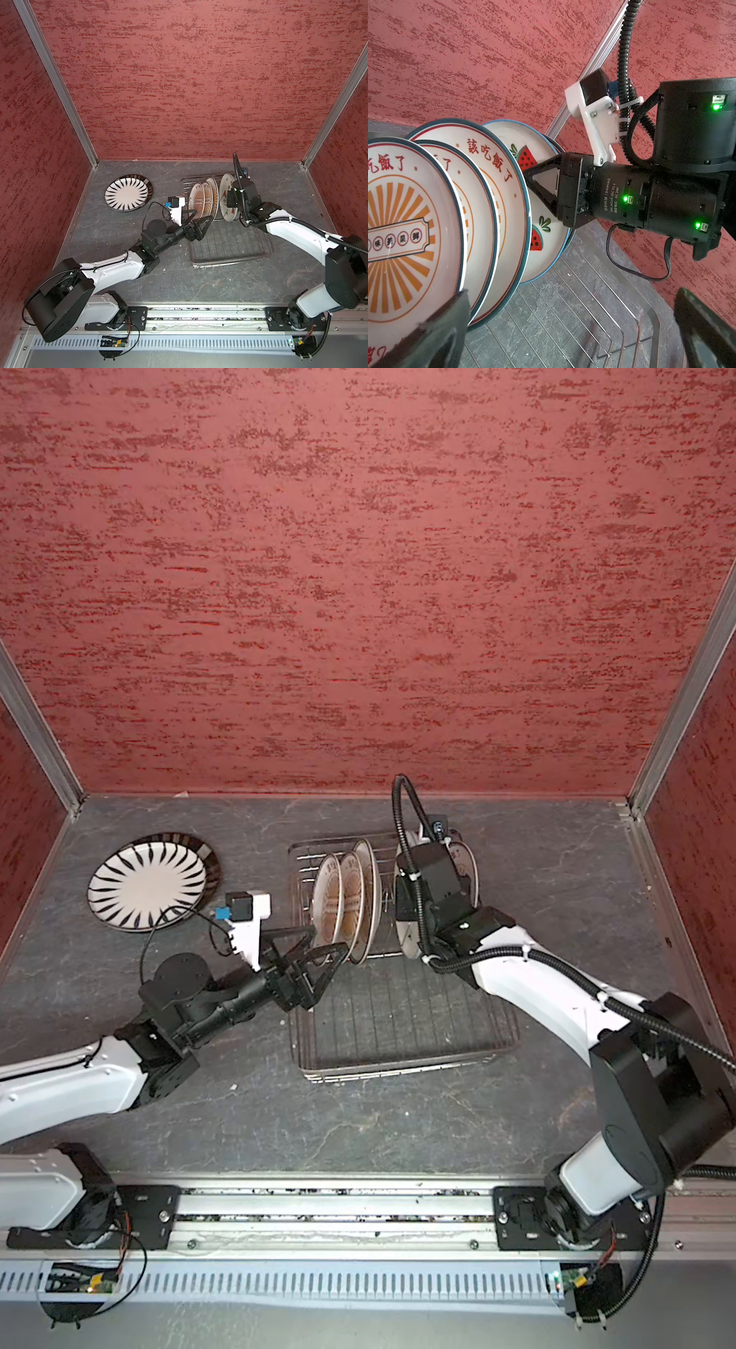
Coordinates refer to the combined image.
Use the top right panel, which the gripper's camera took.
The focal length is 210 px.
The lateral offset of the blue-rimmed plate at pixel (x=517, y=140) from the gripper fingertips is 7.0 centimeters left.
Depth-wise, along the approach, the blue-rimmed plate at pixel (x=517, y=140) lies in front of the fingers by 21.2 centimeters.
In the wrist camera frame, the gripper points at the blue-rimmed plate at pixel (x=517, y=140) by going up.
